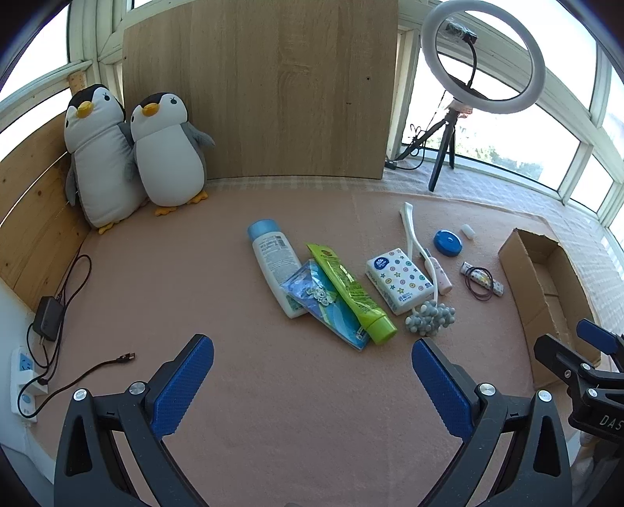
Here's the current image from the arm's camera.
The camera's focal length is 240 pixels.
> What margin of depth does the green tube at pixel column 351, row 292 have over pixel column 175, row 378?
Around 18.7 cm.
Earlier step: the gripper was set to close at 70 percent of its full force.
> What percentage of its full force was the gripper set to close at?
The gripper was set to close at 70 percent of its full force.
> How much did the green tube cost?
I can't tell the price of the green tube from the photo.
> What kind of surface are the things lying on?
They are lying on a flat surface with a plain, pinkish-brown covering.
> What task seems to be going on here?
Packing or sorting small toiletries
